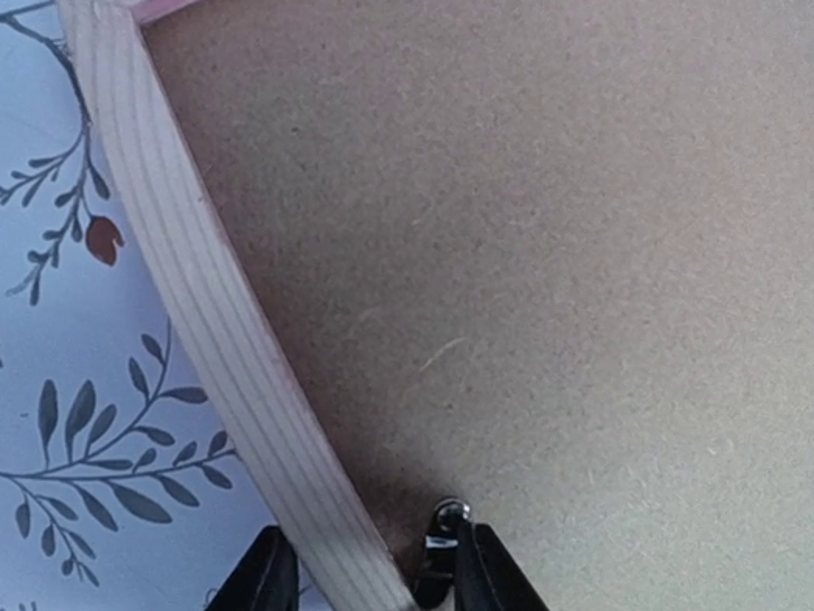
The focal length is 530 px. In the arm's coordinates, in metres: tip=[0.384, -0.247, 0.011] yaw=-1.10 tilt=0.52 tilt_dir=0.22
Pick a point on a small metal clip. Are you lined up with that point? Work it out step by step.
Small metal clip: pixel (441, 544)
Going straight down, the gripper lands at: (376, 548)
Offset right in the image ≈ 0.013 m
Offset up in the image ≈ -0.001 m
Image right, in the arm's axes = (cos(yaw), sin(yaw)) = (cos(-1.10), sin(-1.10)) = (0.454, -0.891)
Image up, in the arm's axes = (-sin(yaw), cos(yaw)) = (0.891, 0.454)
Move = offset right * image right + offset up * image up = 0.013 * (0.454, -0.891) + (-0.001) * (0.891, 0.454) = (0.005, -0.012) m
Target = tip + move = (0.384, -0.247) + (0.005, -0.012) = (0.389, -0.259) m
Distance to move = sqrt(0.005^2 + (-0.012)^2) = 0.013 m
Lined up (within 0.02 m)? 0.013 < 0.02, so yes
